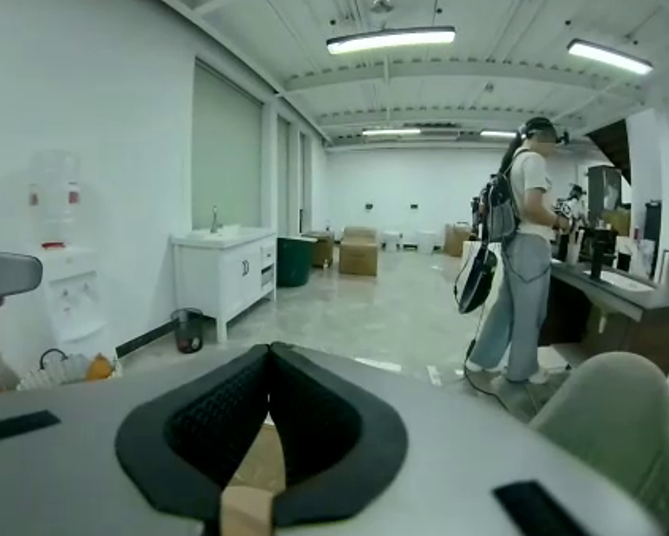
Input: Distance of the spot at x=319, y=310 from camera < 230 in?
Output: Yes.
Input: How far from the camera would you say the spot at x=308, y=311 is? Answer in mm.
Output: Along the camera's viewing axis, the spot at x=308, y=311 is 2417 mm out.
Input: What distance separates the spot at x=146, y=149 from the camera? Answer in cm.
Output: The spot at x=146, y=149 is at a depth of 118.2 cm.
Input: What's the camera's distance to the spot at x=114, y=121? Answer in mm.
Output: The distance from the camera to the spot at x=114, y=121 is 891 mm.
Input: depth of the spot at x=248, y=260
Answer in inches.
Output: Along the camera's viewing axis, the spot at x=248, y=260 is 75.5 in out.
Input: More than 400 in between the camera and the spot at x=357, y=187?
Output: No.
